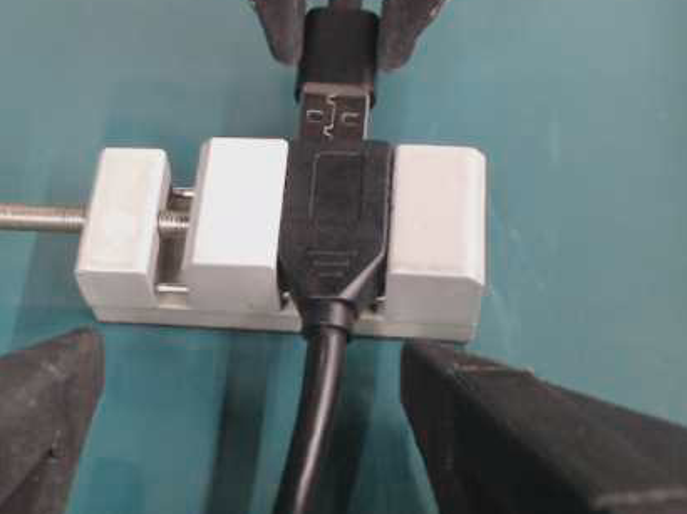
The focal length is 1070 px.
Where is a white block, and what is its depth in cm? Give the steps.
Position in the image: (230, 250)
Endpoints: (230, 312), (238, 140)
Size in the image = √((238 - 230)² + (312 - 140)²) = 172 px
True size ≈ 2.9 cm
Depth = focal length · true size / size in the image = 1070 · 2.9 / 172 = 18.0 cm
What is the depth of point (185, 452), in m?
0.177
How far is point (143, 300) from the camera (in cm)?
18.0
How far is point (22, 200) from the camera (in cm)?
20.4
